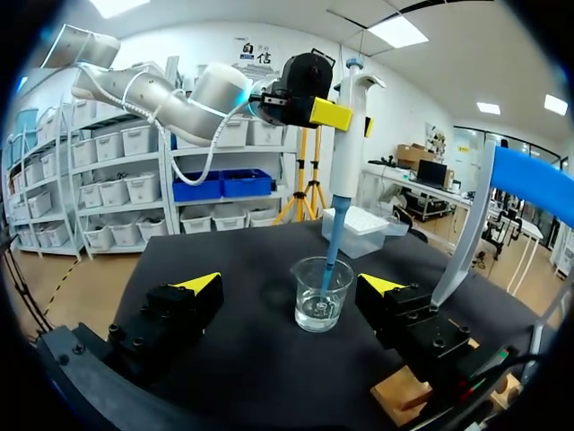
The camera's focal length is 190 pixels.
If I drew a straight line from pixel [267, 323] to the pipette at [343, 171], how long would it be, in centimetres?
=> 20.3
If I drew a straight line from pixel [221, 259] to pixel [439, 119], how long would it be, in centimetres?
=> 535.2
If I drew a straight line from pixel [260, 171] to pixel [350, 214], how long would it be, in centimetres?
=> 163.3
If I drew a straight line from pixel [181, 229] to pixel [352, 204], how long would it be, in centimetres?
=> 227.8
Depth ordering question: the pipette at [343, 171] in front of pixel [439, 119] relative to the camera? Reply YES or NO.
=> YES.
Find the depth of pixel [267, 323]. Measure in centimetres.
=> 21.2
